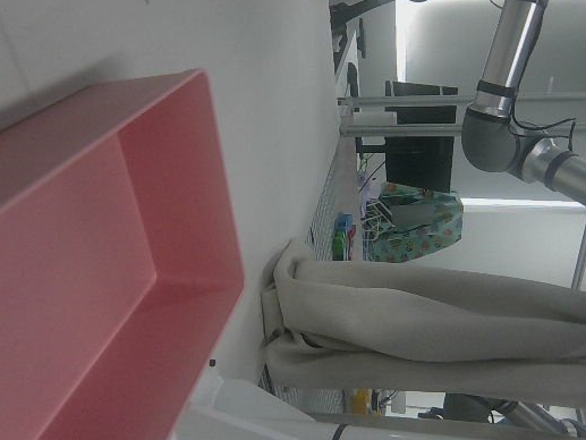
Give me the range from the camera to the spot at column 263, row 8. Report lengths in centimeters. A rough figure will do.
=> 91 cm
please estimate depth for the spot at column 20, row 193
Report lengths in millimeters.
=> 259 mm
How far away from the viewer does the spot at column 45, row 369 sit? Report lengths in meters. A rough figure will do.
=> 0.43 m
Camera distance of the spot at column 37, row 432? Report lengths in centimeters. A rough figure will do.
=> 42 cm
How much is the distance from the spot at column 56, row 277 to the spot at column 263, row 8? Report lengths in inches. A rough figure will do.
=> 26 in
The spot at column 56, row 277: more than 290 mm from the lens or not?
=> Yes
